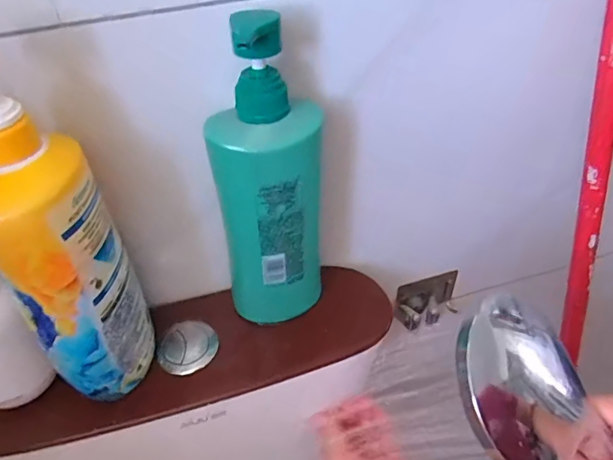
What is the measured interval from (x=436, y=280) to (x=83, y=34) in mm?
466

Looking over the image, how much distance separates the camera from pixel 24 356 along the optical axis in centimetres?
35.6

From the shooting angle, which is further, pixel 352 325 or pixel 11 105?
pixel 352 325

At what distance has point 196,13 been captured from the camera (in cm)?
31.5

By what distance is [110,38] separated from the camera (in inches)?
12.14

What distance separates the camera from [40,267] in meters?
0.278

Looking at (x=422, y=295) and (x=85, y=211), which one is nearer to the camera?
(x=85, y=211)

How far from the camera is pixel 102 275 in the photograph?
0.320m

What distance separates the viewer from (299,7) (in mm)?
335

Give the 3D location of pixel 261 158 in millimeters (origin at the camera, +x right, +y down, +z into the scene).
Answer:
(-31, -49, 326)

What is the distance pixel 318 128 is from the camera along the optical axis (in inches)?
13.84

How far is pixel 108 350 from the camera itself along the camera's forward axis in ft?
1.128

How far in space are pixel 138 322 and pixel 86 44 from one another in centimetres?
20.8

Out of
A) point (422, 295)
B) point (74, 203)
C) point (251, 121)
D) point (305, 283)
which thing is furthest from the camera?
point (422, 295)

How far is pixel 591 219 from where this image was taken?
0.472 metres

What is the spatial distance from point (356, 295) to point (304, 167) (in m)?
0.173

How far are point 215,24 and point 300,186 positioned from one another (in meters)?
0.125

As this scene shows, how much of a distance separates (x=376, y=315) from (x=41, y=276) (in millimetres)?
295

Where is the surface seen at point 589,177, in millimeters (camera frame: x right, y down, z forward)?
(264, -49, 455)

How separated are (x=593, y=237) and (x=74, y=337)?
0.479 meters

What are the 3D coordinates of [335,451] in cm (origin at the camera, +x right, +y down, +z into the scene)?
(2.5, 19.9, 41.9)

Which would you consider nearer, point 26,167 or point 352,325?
point 26,167

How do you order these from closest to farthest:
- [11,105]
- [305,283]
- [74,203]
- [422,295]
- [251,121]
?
[11,105]
[74,203]
[251,121]
[305,283]
[422,295]
